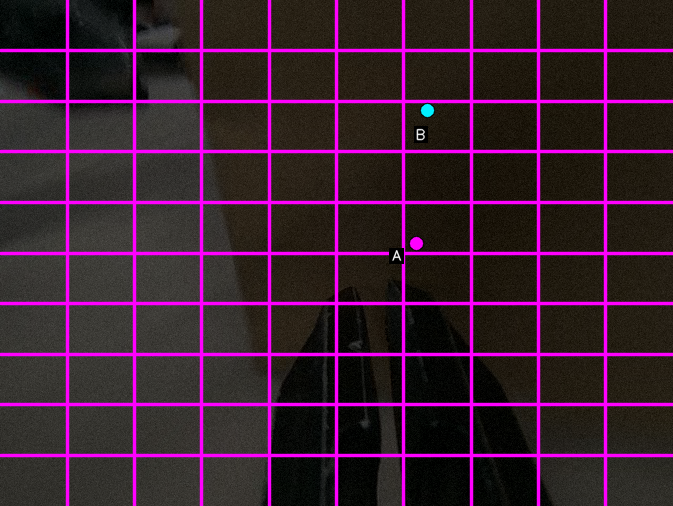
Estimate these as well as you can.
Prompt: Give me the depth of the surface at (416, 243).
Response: It's roughly 9.3cm from the lens.

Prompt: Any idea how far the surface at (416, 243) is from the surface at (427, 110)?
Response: Around 2.9cm.

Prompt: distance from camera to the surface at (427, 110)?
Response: Estimated at 7.9cm.

